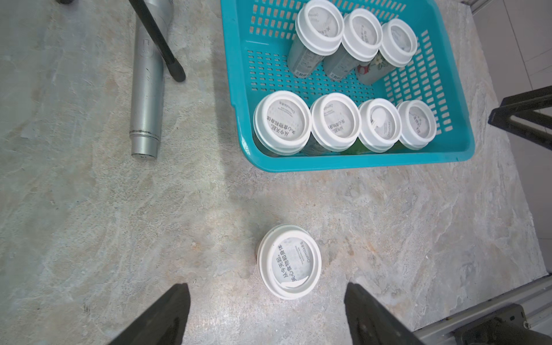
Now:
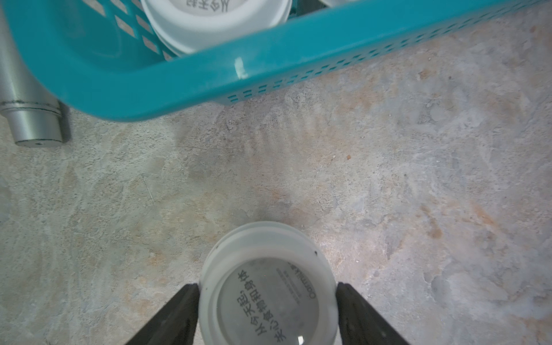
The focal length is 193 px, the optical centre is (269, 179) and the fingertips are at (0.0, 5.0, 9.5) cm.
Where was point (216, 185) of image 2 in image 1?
[243, 205]
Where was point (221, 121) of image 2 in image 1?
[253, 170]
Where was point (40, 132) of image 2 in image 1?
[149, 151]
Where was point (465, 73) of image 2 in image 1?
[363, 177]
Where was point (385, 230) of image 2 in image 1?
[328, 247]
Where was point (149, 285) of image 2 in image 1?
[186, 265]
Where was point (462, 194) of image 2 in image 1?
[362, 234]
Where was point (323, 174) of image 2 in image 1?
[301, 211]
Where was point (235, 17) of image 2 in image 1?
[295, 143]
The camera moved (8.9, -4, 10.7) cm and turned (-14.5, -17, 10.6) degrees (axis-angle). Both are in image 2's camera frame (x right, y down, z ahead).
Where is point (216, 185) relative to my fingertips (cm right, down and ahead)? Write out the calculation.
Match in image 1: (243, 205)
Lens distortion: small
Corrected for the turn = (243, 205) rotated by (14.5, 17, -10.6) degrees = (301, 155)
Disparity in x = 301 − 216 = 85 px
Pixels from centre = 301 − 269 = 32 px
Depth = (focal length × move right − pixels from centre × move ahead) ÷ disparity = (193 × 8.9 − 32 × 10.7) ÷ 85 = (1717.7 − 342.4) ÷ 85 = 1375.3 ÷ 85 = 16.2 cm
Right of the camera = (x − centre x) × depth ÷ focal length = (216 − 269) × 16.2 ÷ 193 = -4.4 cm
Down from the camera = (y − centre y) × depth ÷ focal length = (185 − 179) × 16.2 ÷ 193 = 0.5 cm
From the fingertips = (right, down, depth) − fingertips = (-4.4, 0.5, 16.2) − (0.0, 5.0, 9.5) = (-4.4, -4.5, 6.7) cm
If I closed now, would that point be between the fingertips? no
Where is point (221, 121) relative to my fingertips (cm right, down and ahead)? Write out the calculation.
Match in image 1: (253, 170)
Lens distortion: small
Corrected for the turn = (253, 170) rotated by (14.5, 17, -10.6) degrees = (305, 116)
Disparity in x = 305 − 221 = 84 px
Pixels from centre = 305 − 269 = 36 px
Depth = (focal length × move right − pixels from centre × move ahead) ÷ disparity = (193 × 8.9 − 36 × 10.7) ÷ 84 = (1717.7 − 385.2) ÷ 84 = 1332.5 ÷ 84 = 15.9 cm
Right of the camera ≈ -4.0 cm
Down from the camera ≈ -4.5 cm
From the fingertips = (right, down, depth) − fingertips = (-4.0, -4.5, 15.9) − (0.0, 5.0, 9.5) = (-4.0, -9.5, 6.4) cm
If I closed now, would that point be between the fingertips? no
